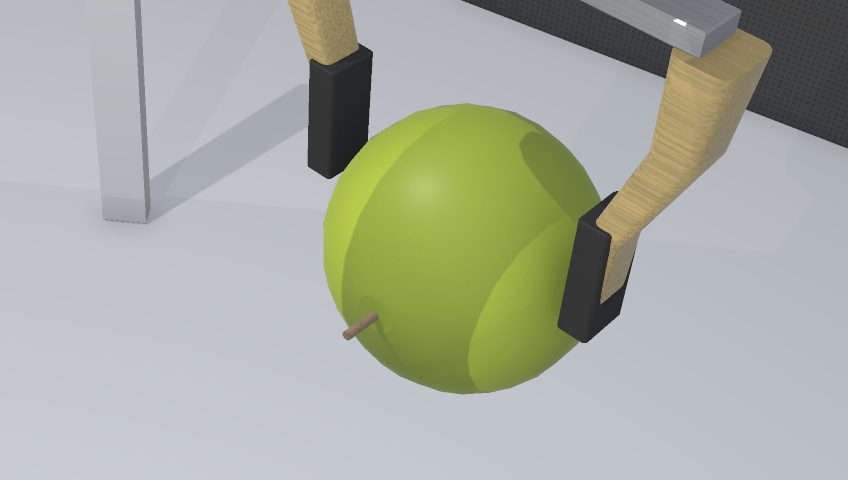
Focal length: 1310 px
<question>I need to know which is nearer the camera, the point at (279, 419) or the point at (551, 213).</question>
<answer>point at (551, 213)</answer>
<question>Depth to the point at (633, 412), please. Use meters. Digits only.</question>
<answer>1.73</answer>
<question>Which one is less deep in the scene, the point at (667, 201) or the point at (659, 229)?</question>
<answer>point at (667, 201)</answer>
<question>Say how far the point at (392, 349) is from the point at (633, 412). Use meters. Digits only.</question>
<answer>1.45</answer>
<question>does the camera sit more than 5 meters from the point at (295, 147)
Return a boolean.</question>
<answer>False</answer>
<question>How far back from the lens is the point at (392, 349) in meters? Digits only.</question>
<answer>0.33</answer>
